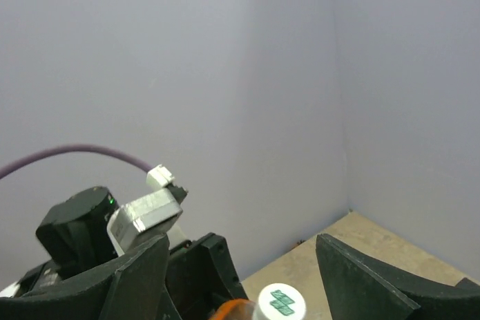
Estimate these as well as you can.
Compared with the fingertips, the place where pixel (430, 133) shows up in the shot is higher.
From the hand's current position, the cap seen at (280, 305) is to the right.
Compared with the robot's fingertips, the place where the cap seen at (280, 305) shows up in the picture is lower.
